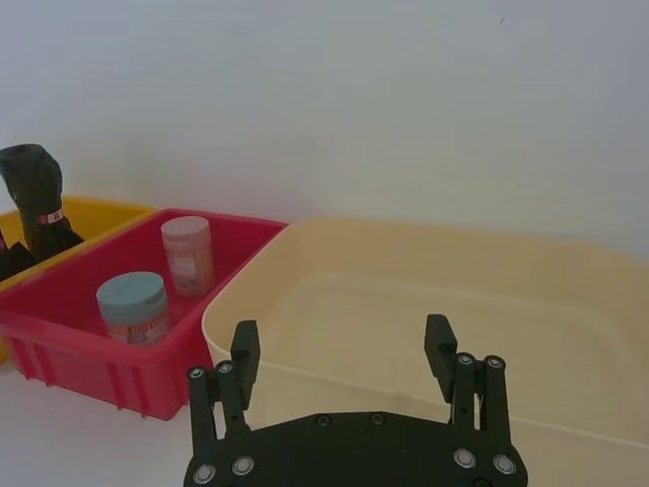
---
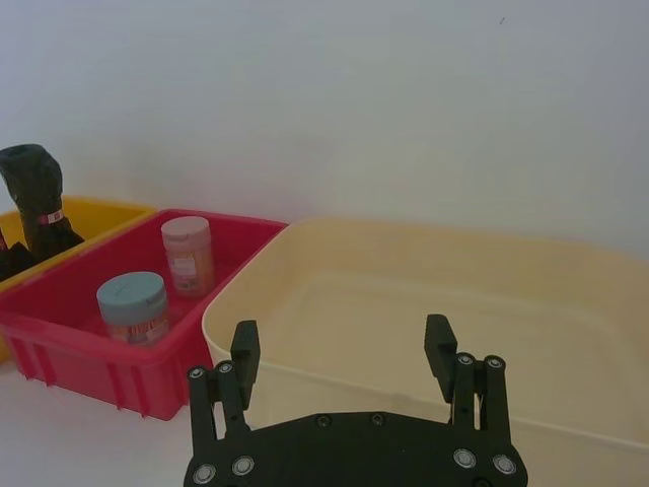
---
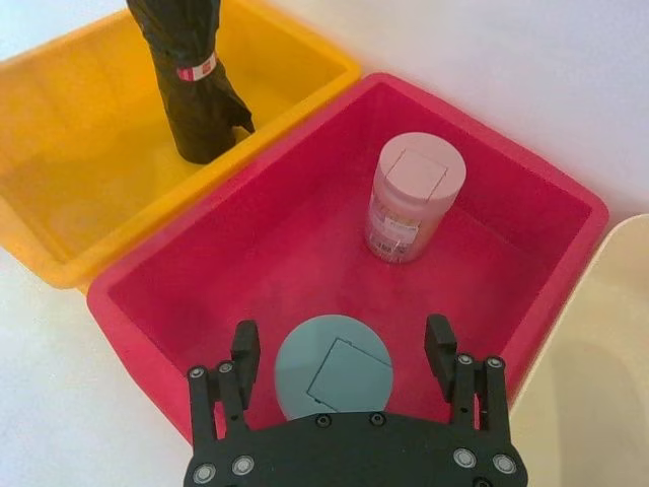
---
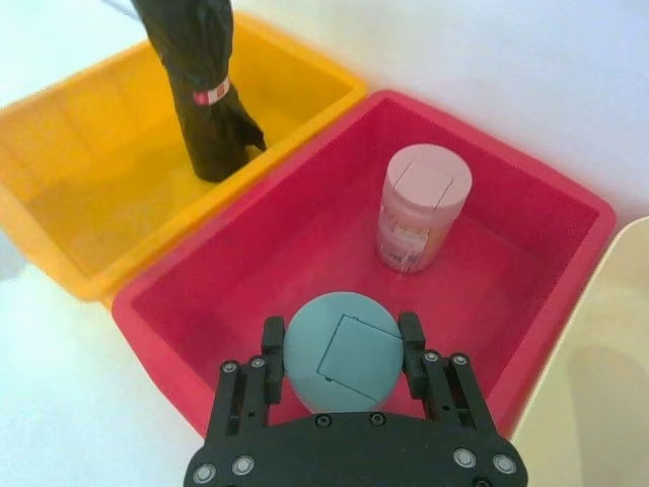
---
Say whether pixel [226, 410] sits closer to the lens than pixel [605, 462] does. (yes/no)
yes

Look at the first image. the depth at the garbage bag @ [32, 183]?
15.8 in

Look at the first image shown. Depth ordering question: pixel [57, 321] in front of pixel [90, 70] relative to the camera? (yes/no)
yes

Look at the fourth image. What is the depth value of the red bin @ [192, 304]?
9.6 in

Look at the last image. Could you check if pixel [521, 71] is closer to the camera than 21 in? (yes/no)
yes

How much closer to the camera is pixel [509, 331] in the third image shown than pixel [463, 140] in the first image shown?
5.5 in

